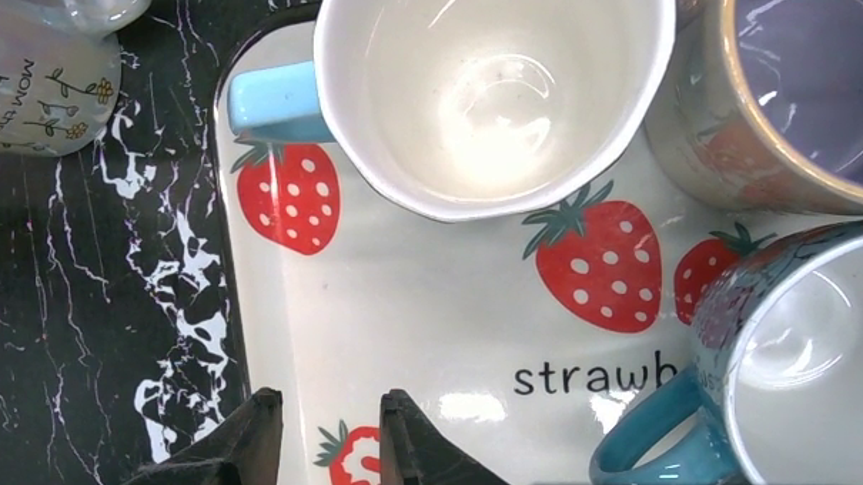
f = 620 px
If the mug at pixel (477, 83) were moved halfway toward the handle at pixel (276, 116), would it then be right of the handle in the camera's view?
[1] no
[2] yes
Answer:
[2]
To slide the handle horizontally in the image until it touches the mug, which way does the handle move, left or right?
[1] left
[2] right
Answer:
[2]
